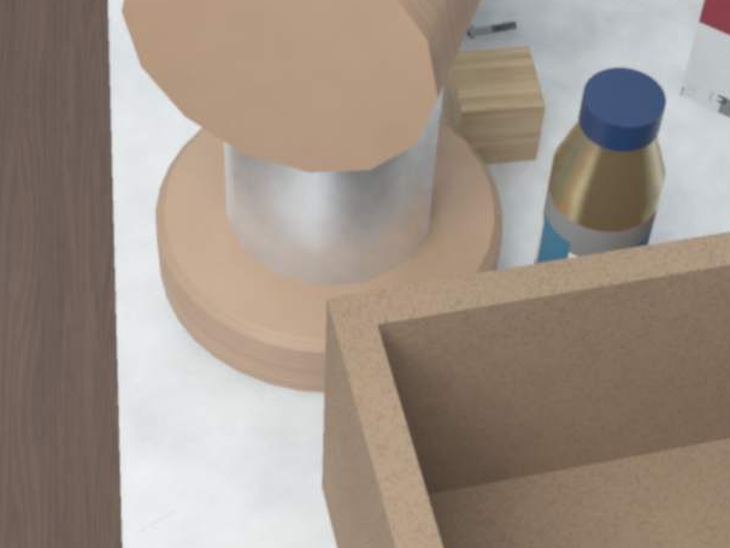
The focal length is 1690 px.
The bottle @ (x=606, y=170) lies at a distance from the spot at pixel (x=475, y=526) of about 14.3 cm.
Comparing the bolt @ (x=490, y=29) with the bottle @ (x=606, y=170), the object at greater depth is the bolt.
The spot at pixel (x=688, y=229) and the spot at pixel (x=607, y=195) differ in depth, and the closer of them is the spot at pixel (x=607, y=195).
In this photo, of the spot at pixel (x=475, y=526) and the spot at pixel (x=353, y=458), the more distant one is the spot at pixel (x=475, y=526).
